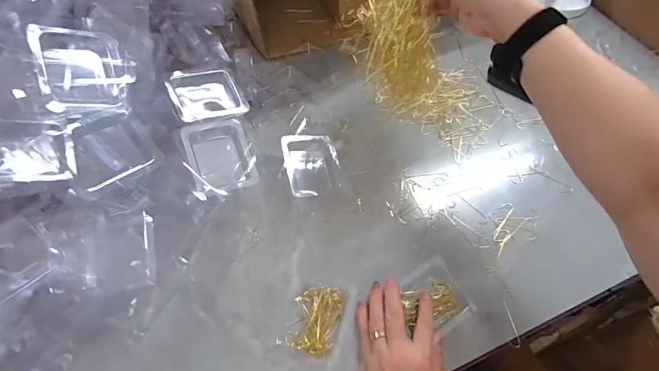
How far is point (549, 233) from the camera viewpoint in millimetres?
492

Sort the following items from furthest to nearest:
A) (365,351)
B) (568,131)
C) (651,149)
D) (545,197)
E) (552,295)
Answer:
(545,197) → (552,295) → (365,351) → (568,131) → (651,149)

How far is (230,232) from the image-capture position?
1.644 ft

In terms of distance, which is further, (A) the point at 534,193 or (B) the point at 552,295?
(A) the point at 534,193

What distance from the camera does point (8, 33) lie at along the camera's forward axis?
451 millimetres

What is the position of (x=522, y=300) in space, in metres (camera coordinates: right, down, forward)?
(0.231, 0.138, 0.448)

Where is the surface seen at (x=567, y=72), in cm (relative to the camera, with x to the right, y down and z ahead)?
(20.0, -9.5, 30.9)

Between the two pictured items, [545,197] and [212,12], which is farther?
[212,12]

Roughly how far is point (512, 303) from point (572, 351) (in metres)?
0.416

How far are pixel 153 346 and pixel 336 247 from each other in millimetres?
228

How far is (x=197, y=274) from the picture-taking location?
47.0 centimetres

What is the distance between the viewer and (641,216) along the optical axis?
280 millimetres

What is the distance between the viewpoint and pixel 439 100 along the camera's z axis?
61.9cm

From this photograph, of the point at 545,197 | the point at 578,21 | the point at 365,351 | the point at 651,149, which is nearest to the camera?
the point at 651,149

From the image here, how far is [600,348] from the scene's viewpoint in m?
0.622

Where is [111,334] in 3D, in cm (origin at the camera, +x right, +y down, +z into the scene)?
(-23.5, 16.0, 43.2)

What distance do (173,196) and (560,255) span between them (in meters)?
0.502

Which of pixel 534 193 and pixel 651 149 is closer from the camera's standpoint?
pixel 651 149

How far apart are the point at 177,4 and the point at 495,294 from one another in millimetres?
595

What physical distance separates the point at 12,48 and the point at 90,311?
30.9cm

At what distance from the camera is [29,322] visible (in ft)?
1.315

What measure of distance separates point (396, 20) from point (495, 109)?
0.941 feet

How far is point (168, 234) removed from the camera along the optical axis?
490 mm
